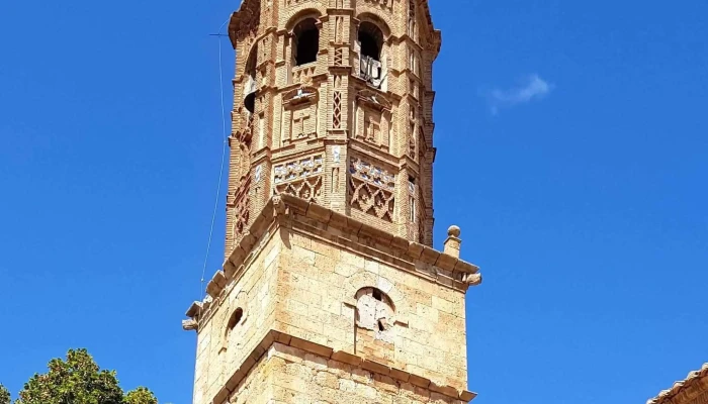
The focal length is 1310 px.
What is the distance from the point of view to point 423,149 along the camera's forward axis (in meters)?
20.8

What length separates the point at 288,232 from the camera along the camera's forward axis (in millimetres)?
18031

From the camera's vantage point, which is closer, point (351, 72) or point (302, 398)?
point (302, 398)

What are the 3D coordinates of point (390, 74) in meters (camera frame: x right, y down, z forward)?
(0.59, -2.03, 20.78)

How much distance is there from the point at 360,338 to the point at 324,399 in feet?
3.92

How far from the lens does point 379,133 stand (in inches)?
789

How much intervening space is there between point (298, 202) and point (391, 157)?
7.54 ft

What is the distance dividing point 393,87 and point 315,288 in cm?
425

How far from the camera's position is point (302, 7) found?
21.0m

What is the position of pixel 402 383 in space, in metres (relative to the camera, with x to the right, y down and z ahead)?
(0.65, 2.46, 17.78)

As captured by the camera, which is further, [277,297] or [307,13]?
[307,13]

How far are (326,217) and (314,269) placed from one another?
31.5 inches

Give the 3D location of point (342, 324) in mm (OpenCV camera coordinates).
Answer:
(-158, 1667, 17766)

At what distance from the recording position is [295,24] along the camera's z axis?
2106cm

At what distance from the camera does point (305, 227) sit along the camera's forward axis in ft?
59.7

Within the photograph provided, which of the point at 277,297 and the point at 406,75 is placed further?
the point at 406,75

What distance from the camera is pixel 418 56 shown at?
21484 mm

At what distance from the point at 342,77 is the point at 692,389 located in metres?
7.43

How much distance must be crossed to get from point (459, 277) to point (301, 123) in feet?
10.9

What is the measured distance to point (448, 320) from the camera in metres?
18.8

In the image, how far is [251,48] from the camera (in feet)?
71.2
